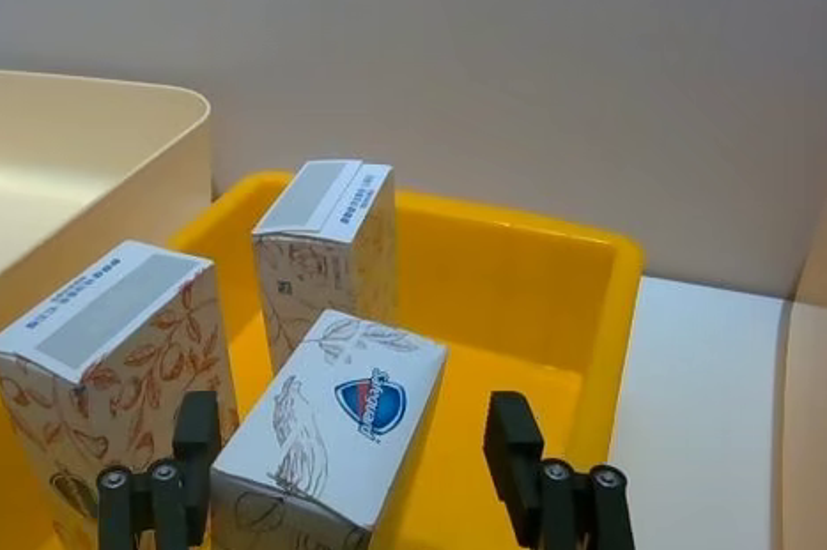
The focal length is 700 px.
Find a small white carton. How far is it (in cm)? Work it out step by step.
Location: (303, 476)
Edge pixels: (244, 423), (391, 489)
Apparent size = sqrt((391 - 244)**2 + (489 - 423)**2) = 161 px
True size ~ 3.5 cm
Distance from the camera = focal length * true size / apparent size = 700 * 3.5 / 161 = 15.2 cm
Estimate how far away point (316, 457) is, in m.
0.144
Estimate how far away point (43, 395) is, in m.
0.179
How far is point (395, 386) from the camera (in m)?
0.162
